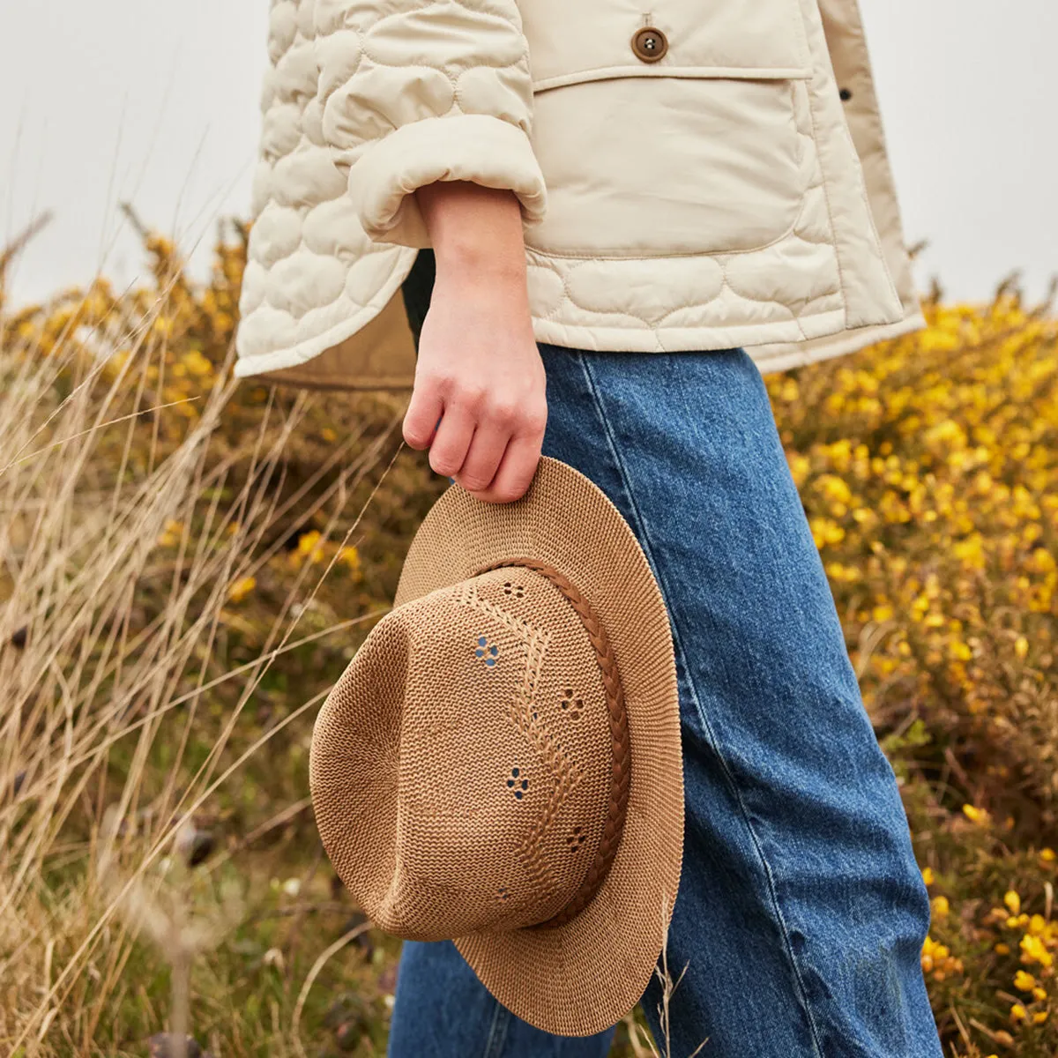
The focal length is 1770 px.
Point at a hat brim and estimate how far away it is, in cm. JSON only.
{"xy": [652, 825], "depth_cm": 94.5}
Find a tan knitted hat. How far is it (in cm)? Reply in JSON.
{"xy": [517, 755], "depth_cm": 94.8}
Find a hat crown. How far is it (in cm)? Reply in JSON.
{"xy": [487, 756], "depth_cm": 95.7}
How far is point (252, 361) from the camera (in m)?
1.143
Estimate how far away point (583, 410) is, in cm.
96.3
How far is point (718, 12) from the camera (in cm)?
97.3
